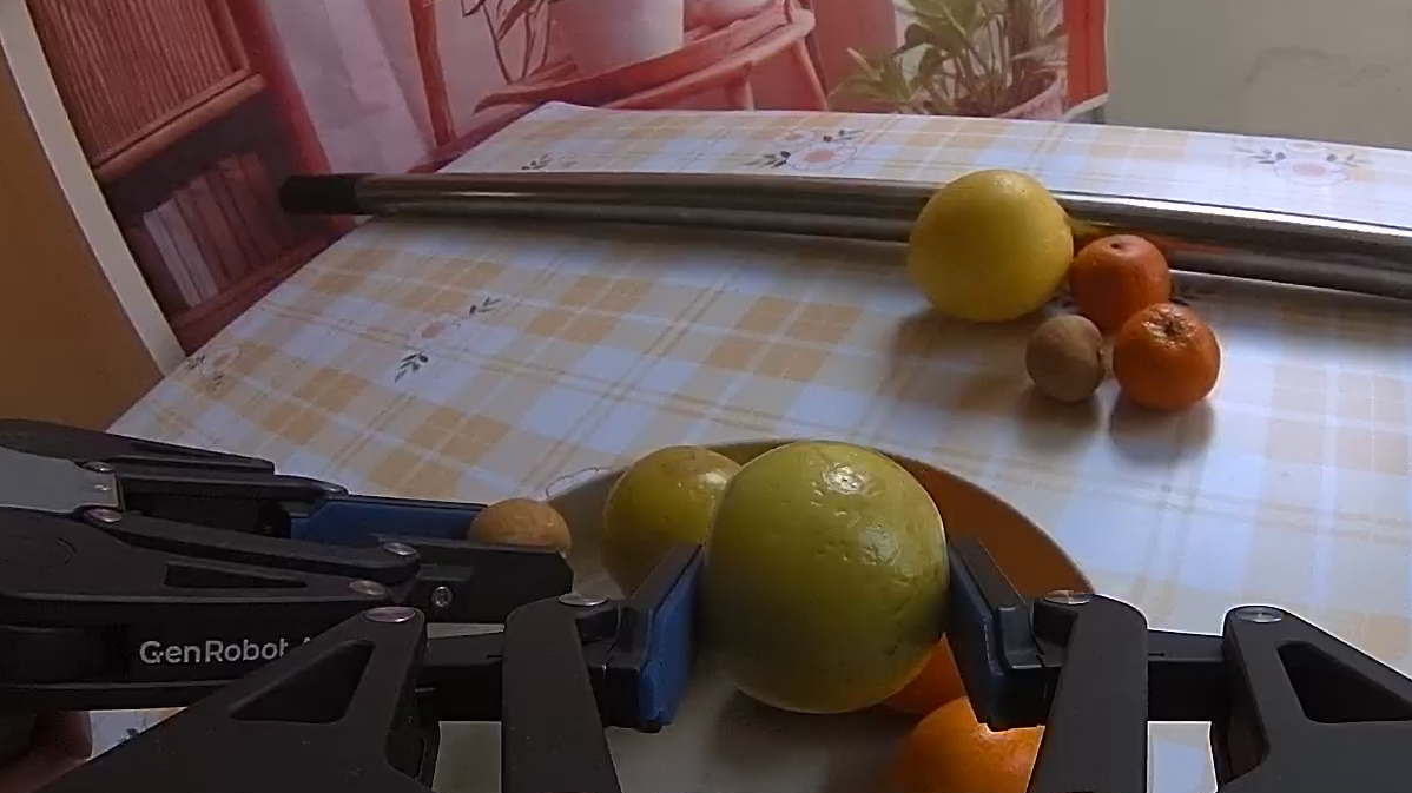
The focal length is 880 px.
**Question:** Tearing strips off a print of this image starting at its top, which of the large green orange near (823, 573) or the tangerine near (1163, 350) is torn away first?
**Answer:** the tangerine

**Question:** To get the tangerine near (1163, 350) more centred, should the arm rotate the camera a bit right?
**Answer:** yes

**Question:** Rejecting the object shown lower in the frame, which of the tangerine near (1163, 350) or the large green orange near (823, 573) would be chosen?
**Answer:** the tangerine

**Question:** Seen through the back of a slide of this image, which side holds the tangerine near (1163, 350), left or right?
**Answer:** left

